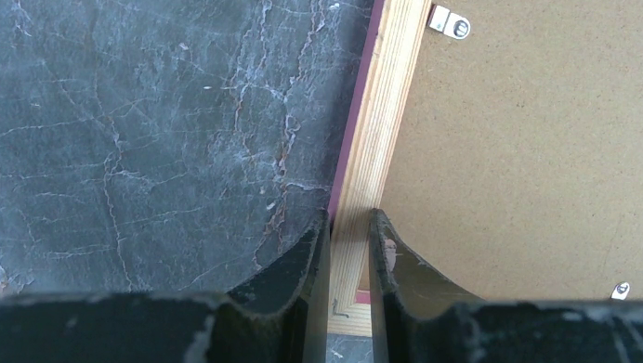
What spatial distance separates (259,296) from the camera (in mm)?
75

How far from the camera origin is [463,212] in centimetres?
16.1

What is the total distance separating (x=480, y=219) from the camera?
0.162m

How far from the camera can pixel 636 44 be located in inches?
5.65

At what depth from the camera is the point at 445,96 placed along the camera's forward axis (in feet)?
0.477

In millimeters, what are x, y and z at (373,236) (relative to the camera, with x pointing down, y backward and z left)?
(16, -116, -15)

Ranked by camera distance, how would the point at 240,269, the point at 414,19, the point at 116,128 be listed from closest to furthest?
the point at 414,19 < the point at 116,128 < the point at 240,269

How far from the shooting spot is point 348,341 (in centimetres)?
18.6

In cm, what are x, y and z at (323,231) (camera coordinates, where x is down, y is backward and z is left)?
(1.5, -12.2, -0.1)

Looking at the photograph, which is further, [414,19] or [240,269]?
[240,269]

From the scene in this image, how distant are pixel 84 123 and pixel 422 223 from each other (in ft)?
0.431

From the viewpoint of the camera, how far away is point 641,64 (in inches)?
5.75

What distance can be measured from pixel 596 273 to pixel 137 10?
0.707ft

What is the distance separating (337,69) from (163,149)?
0.072 meters

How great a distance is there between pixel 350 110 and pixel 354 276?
0.063m

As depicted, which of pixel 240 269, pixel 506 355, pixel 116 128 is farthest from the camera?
pixel 240 269

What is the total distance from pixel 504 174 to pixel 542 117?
27 millimetres

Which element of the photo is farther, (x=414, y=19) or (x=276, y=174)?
(x=276, y=174)

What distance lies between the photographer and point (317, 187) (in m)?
0.163

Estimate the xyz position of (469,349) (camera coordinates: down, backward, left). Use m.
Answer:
(0.013, -0.031, -0.012)

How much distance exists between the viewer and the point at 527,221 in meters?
0.164

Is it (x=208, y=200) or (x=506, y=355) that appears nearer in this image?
(x=506, y=355)

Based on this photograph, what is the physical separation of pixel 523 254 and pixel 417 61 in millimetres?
96
